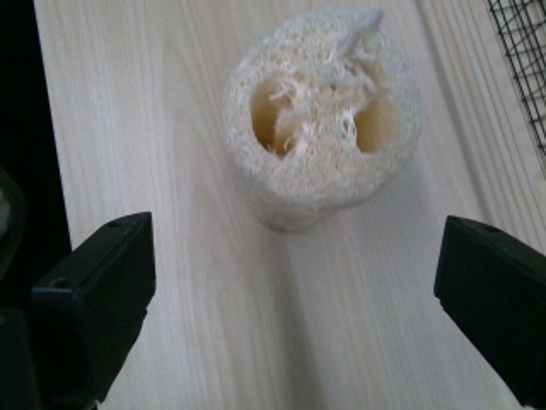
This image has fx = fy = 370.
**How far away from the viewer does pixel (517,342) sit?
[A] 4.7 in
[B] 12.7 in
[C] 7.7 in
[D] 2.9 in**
D

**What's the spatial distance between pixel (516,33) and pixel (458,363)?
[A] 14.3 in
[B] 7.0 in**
B

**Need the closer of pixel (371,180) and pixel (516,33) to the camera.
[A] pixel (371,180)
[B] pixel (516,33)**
A

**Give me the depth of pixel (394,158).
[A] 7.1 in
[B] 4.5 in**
B

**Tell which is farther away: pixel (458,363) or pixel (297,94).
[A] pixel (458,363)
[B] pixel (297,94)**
A

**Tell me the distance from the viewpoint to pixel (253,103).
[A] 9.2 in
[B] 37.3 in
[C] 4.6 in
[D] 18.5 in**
C

